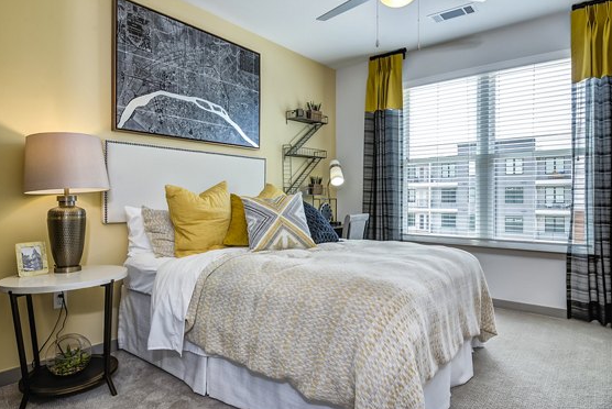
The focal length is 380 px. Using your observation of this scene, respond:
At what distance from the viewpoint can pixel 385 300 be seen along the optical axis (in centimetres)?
152

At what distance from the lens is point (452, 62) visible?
405 centimetres

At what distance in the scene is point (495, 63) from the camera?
3.78m

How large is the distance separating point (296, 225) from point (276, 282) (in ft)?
2.99

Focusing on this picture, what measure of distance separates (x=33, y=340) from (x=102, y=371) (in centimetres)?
41

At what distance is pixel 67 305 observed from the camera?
8.27 ft

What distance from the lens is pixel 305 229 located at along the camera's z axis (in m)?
2.74

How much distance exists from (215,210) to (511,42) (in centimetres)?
323

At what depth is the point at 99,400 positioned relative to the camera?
2032 mm

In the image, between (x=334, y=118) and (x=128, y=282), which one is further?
(x=334, y=118)

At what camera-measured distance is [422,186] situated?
431 centimetres

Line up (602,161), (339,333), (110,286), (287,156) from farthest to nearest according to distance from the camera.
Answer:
(287,156), (602,161), (110,286), (339,333)

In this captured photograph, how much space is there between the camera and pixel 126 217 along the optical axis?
9.04 feet

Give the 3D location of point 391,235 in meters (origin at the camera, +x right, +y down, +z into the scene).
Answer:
(0.96, 0.35, 4.33)

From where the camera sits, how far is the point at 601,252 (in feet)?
10.4

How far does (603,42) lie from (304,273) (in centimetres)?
326

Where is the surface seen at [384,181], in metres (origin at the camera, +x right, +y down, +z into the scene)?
(0.90, -0.26, 4.40)

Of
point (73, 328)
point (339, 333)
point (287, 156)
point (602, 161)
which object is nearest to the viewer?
point (339, 333)

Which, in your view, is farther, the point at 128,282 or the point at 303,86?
the point at 303,86

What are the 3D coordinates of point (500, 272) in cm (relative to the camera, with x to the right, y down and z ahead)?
(191, 66, 377)

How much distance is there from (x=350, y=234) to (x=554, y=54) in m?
2.47

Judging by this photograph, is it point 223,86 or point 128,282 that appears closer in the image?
point 128,282

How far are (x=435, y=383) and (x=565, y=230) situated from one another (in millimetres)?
2472
